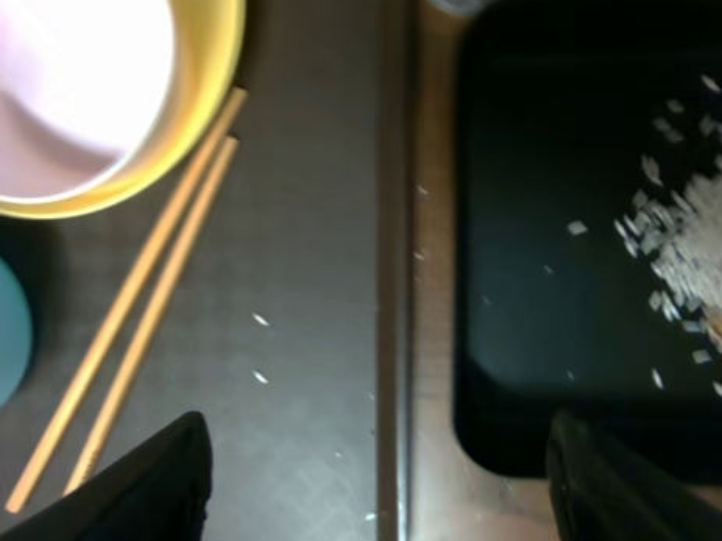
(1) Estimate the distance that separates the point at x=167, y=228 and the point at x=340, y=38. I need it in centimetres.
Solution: 12 centimetres.
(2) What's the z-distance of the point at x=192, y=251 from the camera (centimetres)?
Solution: 25 centimetres.
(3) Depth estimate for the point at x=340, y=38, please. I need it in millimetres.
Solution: 232 millimetres.
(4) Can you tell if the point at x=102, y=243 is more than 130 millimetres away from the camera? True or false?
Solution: True.
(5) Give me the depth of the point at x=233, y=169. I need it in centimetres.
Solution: 24 centimetres.
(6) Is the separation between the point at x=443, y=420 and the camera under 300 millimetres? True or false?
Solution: True.
